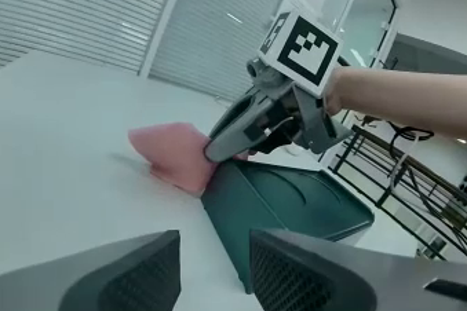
Find a flat dark green box and give the pixel.
(301, 198)
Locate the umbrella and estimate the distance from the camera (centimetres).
No umbrella in view, so I can't say.
would the pink cloth be more than 23 cm across
Answer yes or no.
no
